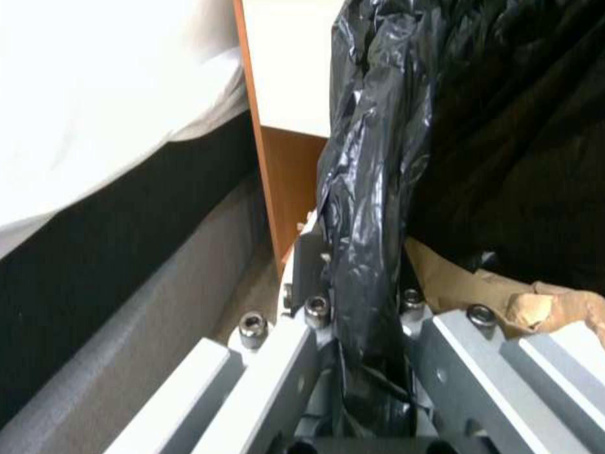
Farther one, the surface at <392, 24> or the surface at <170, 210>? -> surface at <170, 210>
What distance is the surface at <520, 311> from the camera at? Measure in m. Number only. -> 0.228
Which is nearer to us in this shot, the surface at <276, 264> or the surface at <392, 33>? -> surface at <392, 33>
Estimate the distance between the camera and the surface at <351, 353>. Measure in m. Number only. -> 0.090
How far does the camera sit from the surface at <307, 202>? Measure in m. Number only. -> 0.641
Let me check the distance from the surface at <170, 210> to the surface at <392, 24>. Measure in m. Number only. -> 0.371
